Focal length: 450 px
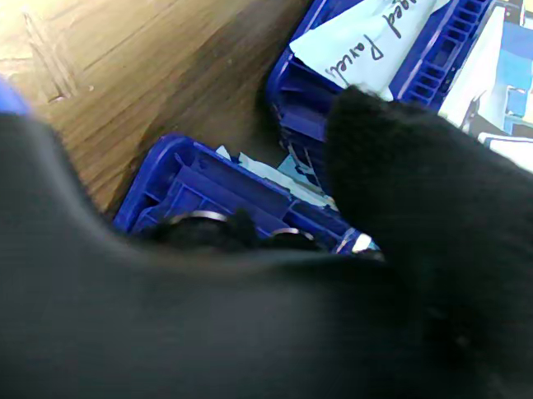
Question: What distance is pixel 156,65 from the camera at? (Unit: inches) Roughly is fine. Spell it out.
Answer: Eleven inches.

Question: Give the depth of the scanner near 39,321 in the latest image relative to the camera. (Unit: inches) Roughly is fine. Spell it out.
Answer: Two inches.

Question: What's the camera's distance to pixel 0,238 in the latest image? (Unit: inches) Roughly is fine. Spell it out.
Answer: Two inches.

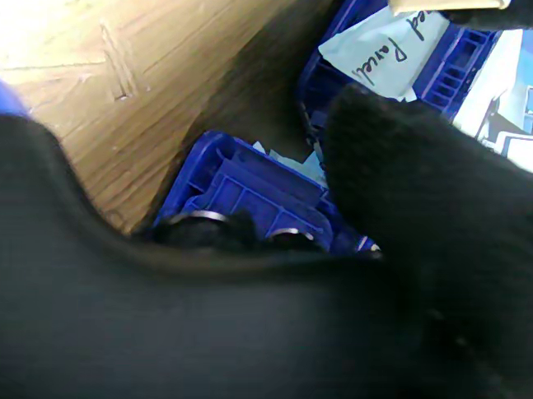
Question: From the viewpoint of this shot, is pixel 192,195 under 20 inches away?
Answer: Yep.

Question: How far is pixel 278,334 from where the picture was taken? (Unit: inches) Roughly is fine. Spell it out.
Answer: Two inches.

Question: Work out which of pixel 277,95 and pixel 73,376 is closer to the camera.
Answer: Pixel 73,376.

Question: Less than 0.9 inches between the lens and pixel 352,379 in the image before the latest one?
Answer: Nope.

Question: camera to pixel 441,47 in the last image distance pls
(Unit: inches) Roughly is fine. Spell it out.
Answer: Sixteen inches.

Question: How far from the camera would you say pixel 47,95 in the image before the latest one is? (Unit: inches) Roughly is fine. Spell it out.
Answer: Eight inches.

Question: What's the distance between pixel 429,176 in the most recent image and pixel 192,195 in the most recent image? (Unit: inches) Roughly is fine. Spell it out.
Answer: Ten inches.

